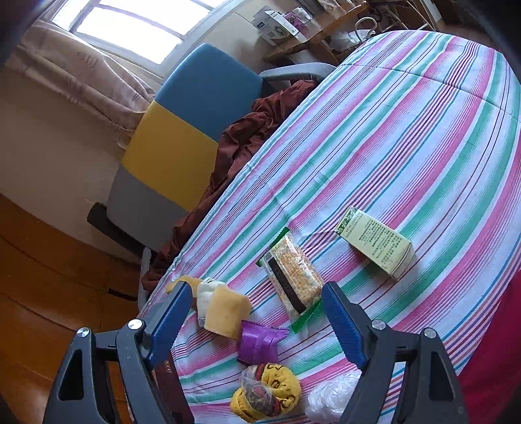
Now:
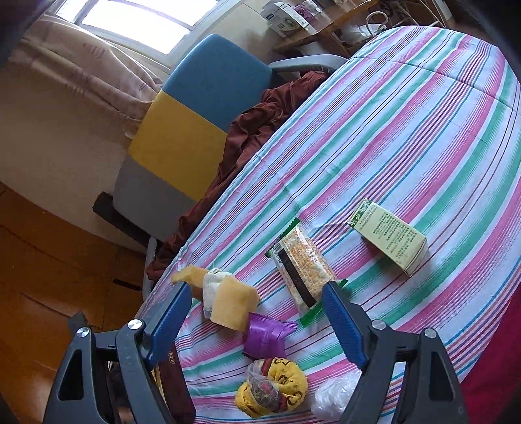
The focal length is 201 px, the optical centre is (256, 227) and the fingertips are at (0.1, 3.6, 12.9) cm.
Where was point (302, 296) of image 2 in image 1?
[292, 303]
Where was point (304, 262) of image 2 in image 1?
[293, 269]
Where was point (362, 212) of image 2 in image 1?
[348, 220]
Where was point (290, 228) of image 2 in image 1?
[279, 237]
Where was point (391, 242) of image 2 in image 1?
[377, 248]
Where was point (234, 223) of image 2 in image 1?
[226, 233]
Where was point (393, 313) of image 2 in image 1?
[382, 316]
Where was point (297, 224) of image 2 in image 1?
[286, 233]
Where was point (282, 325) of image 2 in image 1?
[274, 332]
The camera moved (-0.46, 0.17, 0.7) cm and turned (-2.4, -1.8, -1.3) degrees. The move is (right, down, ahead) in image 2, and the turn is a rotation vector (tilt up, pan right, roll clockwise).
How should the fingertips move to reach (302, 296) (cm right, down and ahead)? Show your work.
Match in image 1: (292, 303)
Lens distortion: small
With the camera's turn undone = (292, 303) rotated by (2.4, 1.8, 1.3) degrees = (296, 295)
Disparity in x = 296 - 302 = -6 px, too small to triangulate
Depth ~ 18.6 cm
Right of the camera ~ 4.6 cm
Down from the camera ~ 6.8 cm
Offset = (right, down, depth) - fingertips = (4.6, 6.8, 18.6) - (0.1, 3.6, 12.9) = (4.5, 3.2, 5.7) cm
Between the fingers? no
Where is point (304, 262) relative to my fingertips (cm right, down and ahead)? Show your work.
Match in image 1: (293, 269)
Lens distortion: small
With the camera's turn undone = (293, 269) rotated by (2.4, 1.8, 1.3) degrees = (298, 261)
Disparity in x = 298 - 304 = -6 px, too small to triangulate
Depth ~ 20.3 cm
Right of the camera ~ 5.0 cm
Down from the camera ~ 3.6 cm
Offset = (right, down, depth) - fingertips = (5.0, 3.6, 20.3) - (0.1, 3.6, 12.9) = (4.9, 0.0, 7.4) cm
Between the fingers? no
